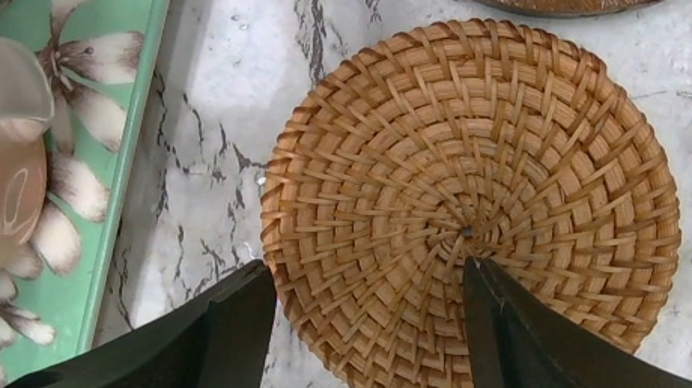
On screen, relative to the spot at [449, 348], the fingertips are higher.
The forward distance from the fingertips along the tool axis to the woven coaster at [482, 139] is 2 cm.
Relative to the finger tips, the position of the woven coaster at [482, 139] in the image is higher.
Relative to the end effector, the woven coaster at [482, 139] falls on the right.
